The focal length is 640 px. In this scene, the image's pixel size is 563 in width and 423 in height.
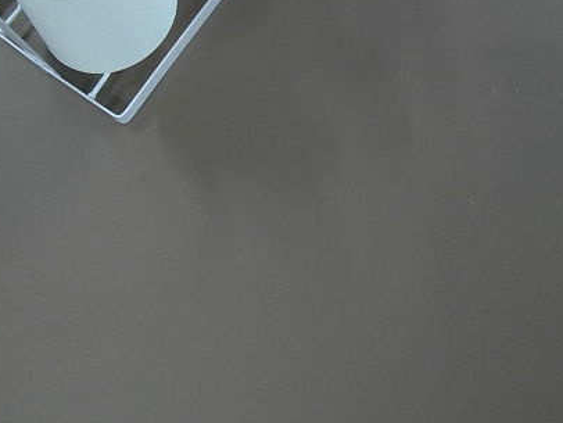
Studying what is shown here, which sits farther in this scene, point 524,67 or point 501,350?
point 524,67

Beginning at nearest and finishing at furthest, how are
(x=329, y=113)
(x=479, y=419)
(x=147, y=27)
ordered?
(x=147, y=27)
(x=479, y=419)
(x=329, y=113)

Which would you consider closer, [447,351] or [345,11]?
[447,351]

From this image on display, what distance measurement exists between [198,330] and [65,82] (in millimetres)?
180

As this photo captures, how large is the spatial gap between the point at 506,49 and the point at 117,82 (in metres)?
0.255

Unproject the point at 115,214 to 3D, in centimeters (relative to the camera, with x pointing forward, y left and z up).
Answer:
(40.7, 10.5, -0.2)

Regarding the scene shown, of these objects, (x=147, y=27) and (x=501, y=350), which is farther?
(x=501, y=350)

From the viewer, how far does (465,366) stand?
389 millimetres

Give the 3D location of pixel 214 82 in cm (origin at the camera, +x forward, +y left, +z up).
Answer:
(41.9, 4.4, 8.5)

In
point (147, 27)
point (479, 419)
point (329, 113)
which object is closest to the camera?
point (147, 27)

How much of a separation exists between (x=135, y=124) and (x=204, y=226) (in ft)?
0.268

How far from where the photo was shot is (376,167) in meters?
0.408

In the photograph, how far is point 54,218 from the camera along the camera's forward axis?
1.336 feet

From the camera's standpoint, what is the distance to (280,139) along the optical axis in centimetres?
41.2

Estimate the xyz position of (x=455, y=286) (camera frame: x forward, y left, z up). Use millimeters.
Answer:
(396, -106, -45)

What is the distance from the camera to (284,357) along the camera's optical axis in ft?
1.286

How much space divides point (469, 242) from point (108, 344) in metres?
0.229

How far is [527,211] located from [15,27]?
353 mm

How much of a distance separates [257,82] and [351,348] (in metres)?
0.178

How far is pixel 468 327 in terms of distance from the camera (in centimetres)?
39.3

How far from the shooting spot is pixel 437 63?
0.418 meters

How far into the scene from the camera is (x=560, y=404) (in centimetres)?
38.5

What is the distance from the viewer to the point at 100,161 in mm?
412
